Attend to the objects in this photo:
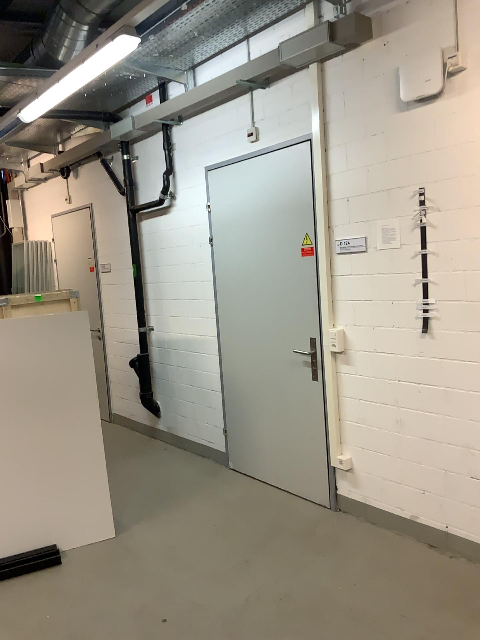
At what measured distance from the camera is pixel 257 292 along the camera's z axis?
371 centimetres

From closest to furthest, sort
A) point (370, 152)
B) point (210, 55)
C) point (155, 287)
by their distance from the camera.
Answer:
point (370, 152) < point (210, 55) < point (155, 287)

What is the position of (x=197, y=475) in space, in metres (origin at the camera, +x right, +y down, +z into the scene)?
(-0.32, 1.25, 4.09)

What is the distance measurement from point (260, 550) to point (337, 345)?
125 cm

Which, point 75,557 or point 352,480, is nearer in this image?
point 75,557

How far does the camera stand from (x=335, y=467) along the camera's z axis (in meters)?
3.32

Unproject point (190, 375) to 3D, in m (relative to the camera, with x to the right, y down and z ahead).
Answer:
(-0.42, 0.53, 4.51)

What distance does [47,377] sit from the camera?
3172mm

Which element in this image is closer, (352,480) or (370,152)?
(370,152)

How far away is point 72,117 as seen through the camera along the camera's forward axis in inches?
173

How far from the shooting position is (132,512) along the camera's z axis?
348 centimetres

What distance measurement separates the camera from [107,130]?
15.1ft

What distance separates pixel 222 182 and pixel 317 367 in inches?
60.5

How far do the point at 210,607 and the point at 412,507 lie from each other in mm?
1241

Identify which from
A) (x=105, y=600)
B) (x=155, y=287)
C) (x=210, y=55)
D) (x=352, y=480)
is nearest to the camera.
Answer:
(x=105, y=600)

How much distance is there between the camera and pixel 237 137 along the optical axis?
3695 millimetres

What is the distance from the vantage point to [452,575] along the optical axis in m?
2.59

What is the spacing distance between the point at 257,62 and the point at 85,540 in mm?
3074

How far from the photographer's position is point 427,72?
253 centimetres

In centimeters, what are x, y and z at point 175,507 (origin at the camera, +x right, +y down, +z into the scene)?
(-43, 130, 354)

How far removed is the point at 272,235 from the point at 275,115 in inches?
30.0

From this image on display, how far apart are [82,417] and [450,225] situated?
2352 millimetres

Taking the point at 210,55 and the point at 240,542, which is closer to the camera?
the point at 240,542
